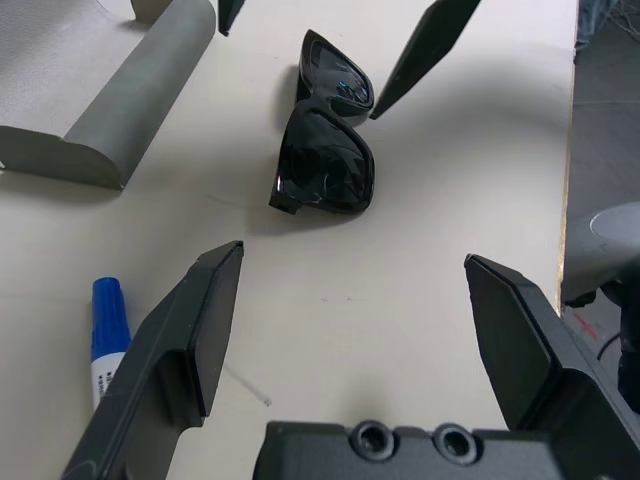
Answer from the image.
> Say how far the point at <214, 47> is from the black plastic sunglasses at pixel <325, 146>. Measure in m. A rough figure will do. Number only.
0.14
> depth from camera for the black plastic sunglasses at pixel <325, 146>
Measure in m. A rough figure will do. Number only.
0.21
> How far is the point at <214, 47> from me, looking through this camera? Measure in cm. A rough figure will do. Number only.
28
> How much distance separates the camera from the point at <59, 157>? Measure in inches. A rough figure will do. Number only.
7
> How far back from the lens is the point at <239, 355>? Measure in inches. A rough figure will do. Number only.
6
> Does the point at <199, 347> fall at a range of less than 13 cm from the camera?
Yep.
